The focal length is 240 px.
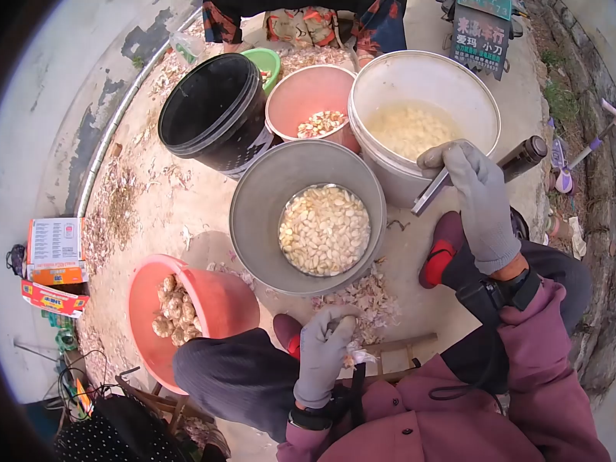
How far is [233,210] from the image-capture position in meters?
0.460

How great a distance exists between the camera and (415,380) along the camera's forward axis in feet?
1.058

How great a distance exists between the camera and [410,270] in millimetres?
657

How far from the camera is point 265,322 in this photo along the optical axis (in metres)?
0.748

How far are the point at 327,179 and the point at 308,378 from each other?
1.574ft

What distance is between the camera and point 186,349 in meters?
0.279

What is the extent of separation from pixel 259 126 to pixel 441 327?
776mm

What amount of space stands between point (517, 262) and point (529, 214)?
70.9 cm

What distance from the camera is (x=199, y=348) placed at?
0.281 metres

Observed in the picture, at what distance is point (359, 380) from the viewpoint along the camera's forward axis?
15.63 inches

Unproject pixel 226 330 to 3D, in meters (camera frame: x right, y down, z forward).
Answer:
(-0.211, 0.246, 0.537)

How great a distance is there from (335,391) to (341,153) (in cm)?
42.2

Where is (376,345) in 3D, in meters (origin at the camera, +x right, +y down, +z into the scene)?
(0.199, 0.348, 0.637)

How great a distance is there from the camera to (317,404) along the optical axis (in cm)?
25.9

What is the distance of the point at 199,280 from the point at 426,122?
724mm

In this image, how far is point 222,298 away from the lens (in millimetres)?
572

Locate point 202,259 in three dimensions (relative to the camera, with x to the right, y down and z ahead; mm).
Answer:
(-405, 105, 841)
